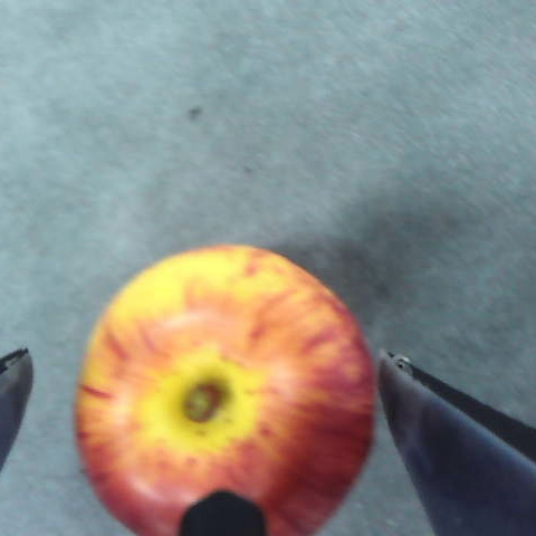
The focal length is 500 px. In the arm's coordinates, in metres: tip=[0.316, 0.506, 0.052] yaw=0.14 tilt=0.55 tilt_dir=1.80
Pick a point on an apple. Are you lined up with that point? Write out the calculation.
Apple: at (225, 381)
Where the gripper would land: (216, 363)
Offset right in the image ≈ 0.004 m
Offset up in the image ≈ -0.003 m
Image right, in the arm's axes = (cos(yaw), sin(yaw)) = (cos(0.14), sin(0.14)) = (0.990, 0.140)
Image up, in the arm's axes = (-sin(yaw), cos(yaw)) = (-0.140, 0.990)
Move = offset right * image right + offset up * image up = 0.004 * (0.990, 0.140) + (-0.003) * (-0.140, 0.990) = (0.004, -0.002) m
New position = tip + move = (0.316, 0.506) + (0.004, -0.002) = (0.320, 0.504) m
Length of the move = sqrt(0.004^2 + (-0.002)^2) = 0.004 m
Lined up (within 0.02 m)? 0.004 < 0.02, so yes
